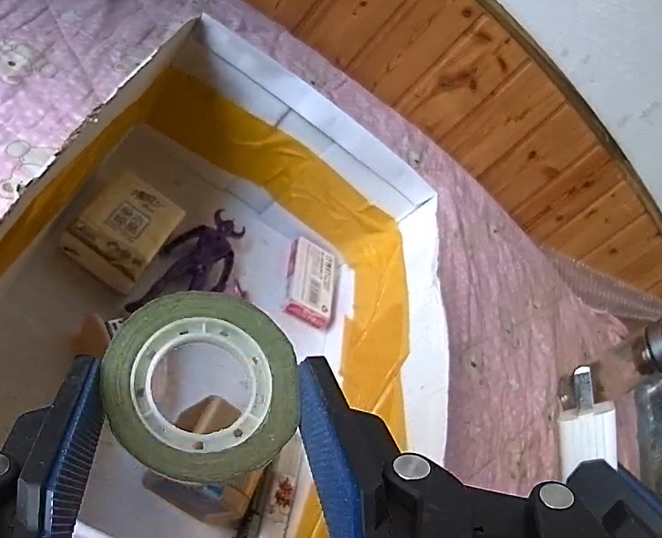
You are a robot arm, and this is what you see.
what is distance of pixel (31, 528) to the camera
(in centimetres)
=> 6.0 centimetres or so.
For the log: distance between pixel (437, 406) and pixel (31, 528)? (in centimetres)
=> Close to 23.6 centimetres.
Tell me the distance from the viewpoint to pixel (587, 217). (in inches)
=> Maybe 32.4 inches.
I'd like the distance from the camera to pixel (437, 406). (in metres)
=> It's 0.270 metres away.
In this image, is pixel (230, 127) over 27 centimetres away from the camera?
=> yes
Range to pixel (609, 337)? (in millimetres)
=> It's about 927 millimetres away.
